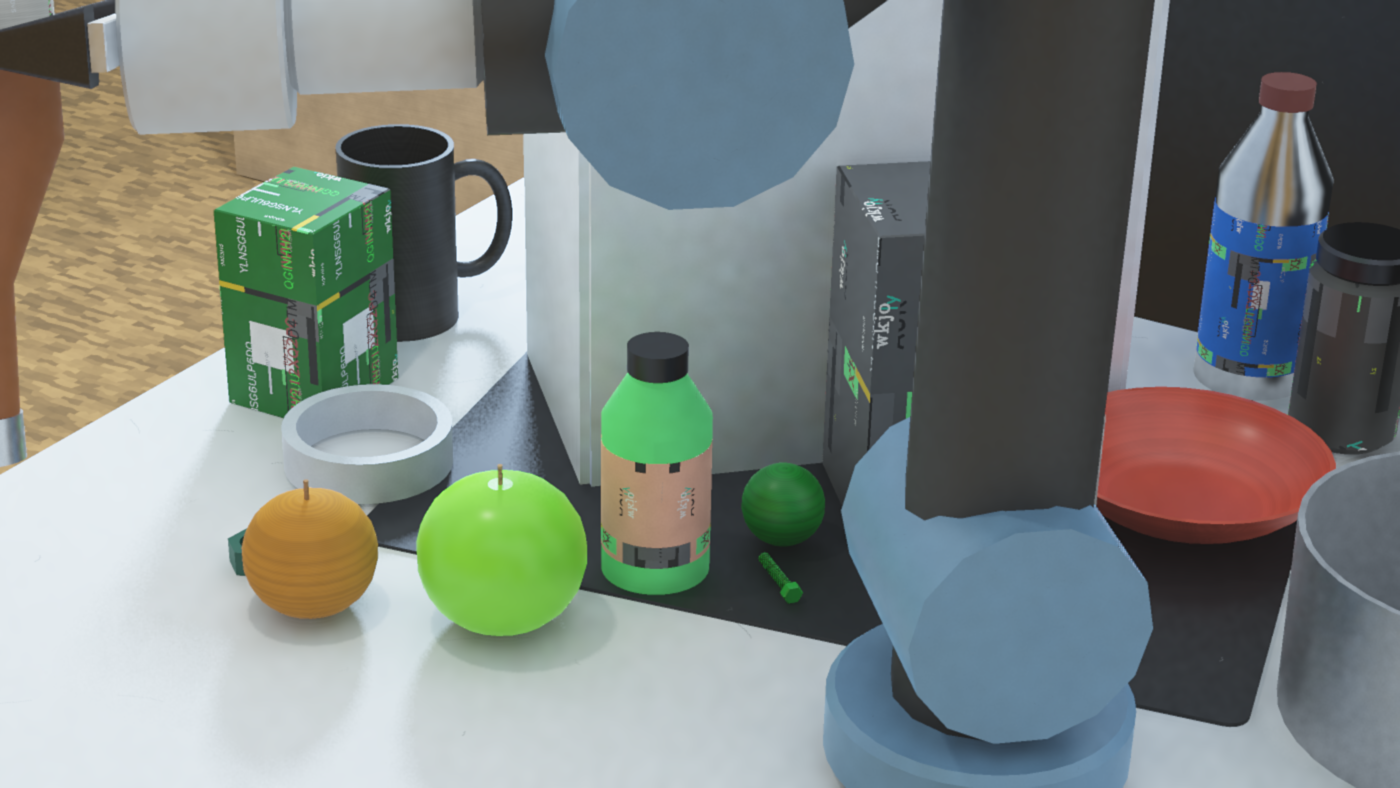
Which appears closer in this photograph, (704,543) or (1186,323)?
(704,543)

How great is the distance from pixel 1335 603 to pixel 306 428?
0.564 m

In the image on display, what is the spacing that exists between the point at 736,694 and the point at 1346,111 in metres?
0.699

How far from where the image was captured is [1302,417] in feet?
4.392

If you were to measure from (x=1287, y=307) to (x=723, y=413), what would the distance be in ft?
1.110

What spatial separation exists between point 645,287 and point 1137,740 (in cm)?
34.4

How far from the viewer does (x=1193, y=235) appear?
167.3 centimetres

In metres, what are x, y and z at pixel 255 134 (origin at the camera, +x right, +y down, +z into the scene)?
(-0.676, -0.395, 3.649)

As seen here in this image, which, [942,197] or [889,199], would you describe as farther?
[889,199]

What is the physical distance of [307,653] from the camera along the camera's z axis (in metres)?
1.142

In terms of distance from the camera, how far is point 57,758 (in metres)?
1.064

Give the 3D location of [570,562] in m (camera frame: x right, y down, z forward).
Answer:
(-0.061, 0.080, 1.133)

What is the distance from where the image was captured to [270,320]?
1324mm

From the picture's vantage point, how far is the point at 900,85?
4.006 feet

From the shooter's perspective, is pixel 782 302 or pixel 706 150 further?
pixel 782 302

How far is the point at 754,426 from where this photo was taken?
1.292 metres

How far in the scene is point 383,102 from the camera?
349.3 centimetres

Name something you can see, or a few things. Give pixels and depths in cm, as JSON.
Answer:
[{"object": "jar", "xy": [1351, 340], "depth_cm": 130.1}, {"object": "bowl", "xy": [1204, 465], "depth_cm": 130.9}]
